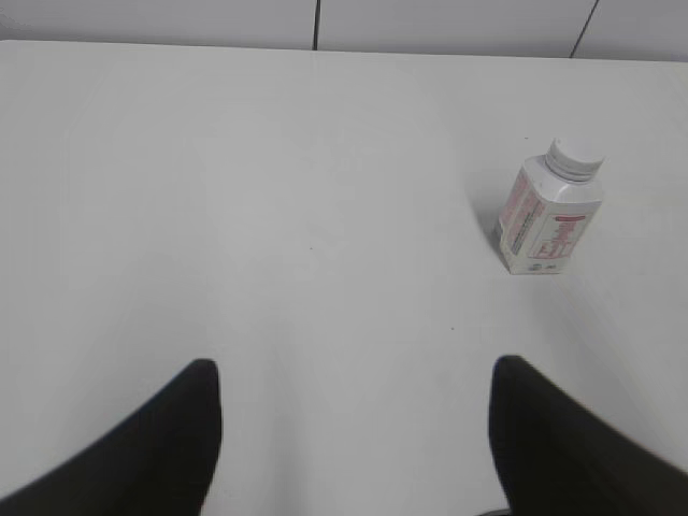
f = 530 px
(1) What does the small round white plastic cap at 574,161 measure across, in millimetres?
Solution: about 31 millimetres
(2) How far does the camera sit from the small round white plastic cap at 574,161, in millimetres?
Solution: about 325 millimetres
